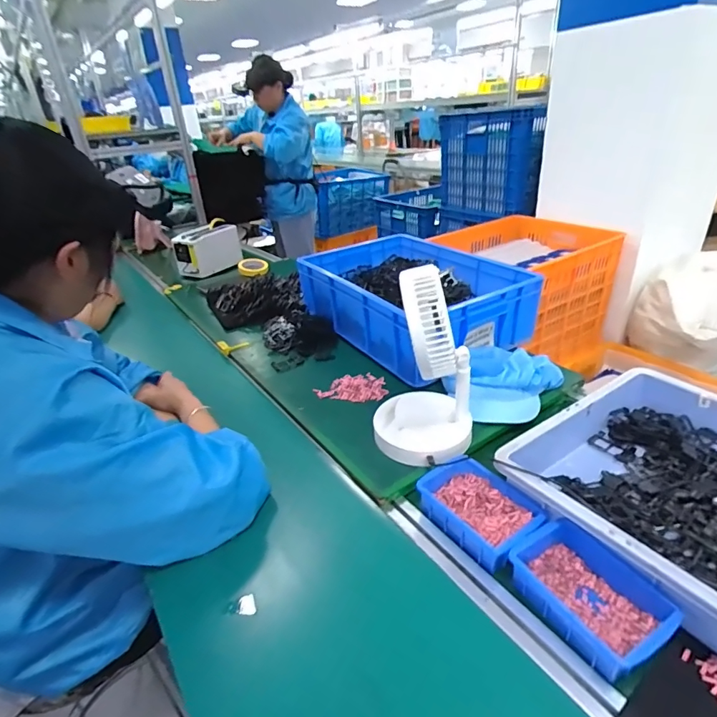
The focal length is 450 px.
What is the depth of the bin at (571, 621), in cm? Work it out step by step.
Edges: (532, 534), (655, 652)
Physical span ≈ 18.9 cm
Span in pixels = √((655 - 532)² + (652 - 534)²) = 170 px
Depth = focal length · physical span / span in pixels = 450 · 18.9 / 170 = 50.0 cm
